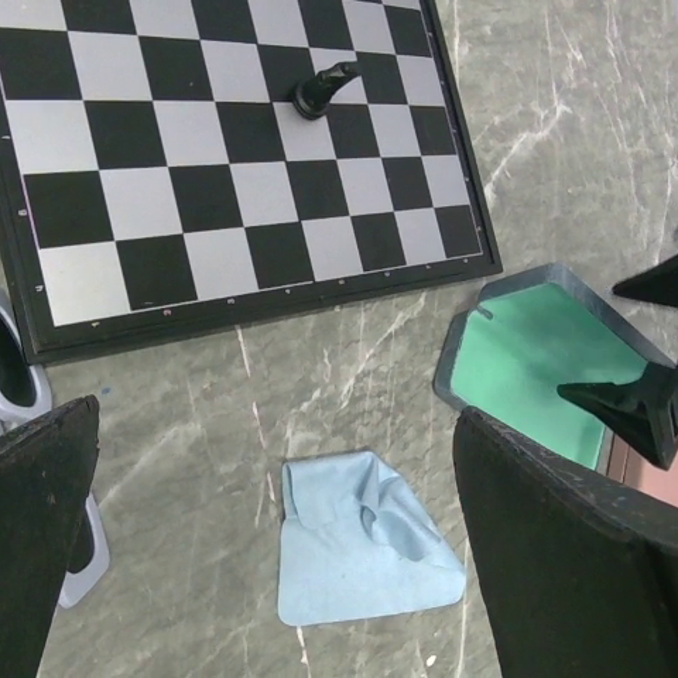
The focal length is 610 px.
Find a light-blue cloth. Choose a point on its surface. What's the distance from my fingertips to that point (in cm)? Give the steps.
Where the fingertips would meet: at (274, 414), depth ≈ 14.9 cm
Light-blue cloth: at (369, 561), depth ≈ 36.6 cm
Ahead = object depth − fingertip depth = 36.6 − 14.9 = 21.7 cm
Right of the fingertips ≈ 4.8 cm
Down from the fingertips ≈ 11.4 cm
Distance = √(ahead² + right² + down²) = √(21.7² + 4.8² + 11.4²) = 25.0 cm
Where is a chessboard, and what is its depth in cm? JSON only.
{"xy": [202, 212], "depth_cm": 32.2}
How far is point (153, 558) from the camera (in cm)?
30.4
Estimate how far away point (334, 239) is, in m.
0.361
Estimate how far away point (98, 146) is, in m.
0.298
